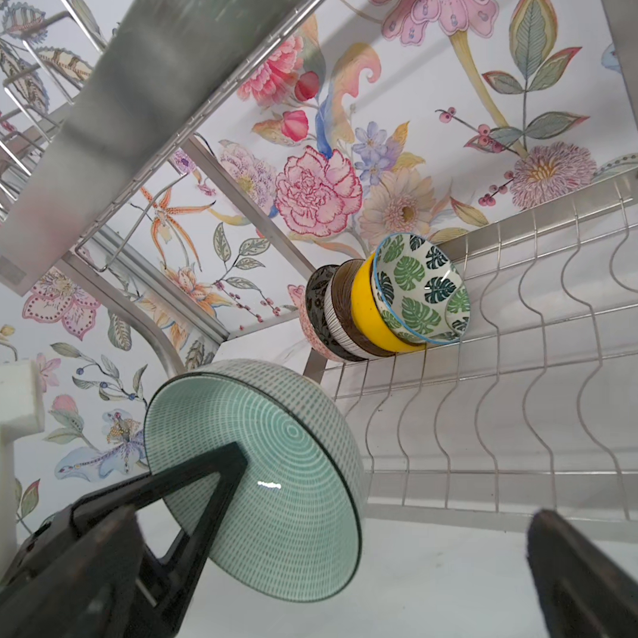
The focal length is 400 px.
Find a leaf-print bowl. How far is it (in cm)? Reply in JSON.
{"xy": [416, 280], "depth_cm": 45.4}
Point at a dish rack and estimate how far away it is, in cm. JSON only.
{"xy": [619, 332], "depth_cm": 33.6}
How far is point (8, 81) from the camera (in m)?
0.594
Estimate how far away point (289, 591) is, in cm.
19.6
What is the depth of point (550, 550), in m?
0.088
